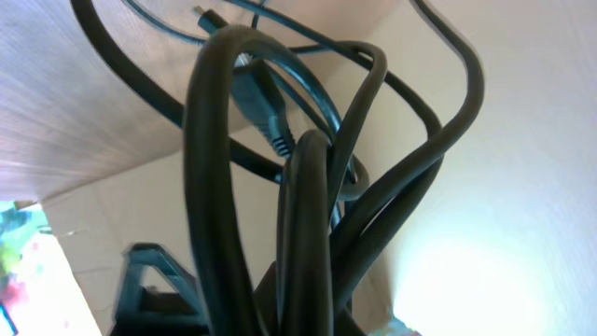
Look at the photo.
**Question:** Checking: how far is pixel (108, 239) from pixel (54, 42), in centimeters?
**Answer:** 72.8 cm

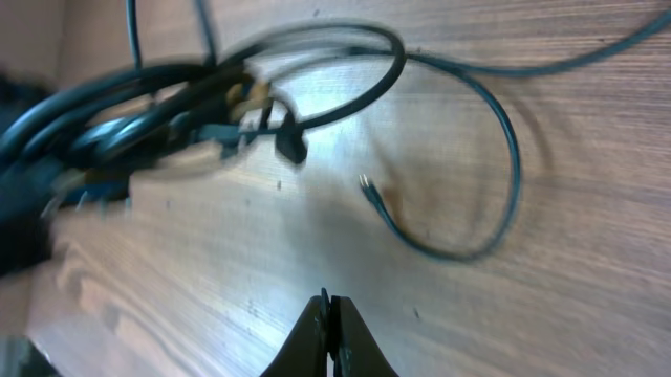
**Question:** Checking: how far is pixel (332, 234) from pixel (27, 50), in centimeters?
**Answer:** 69.3 cm

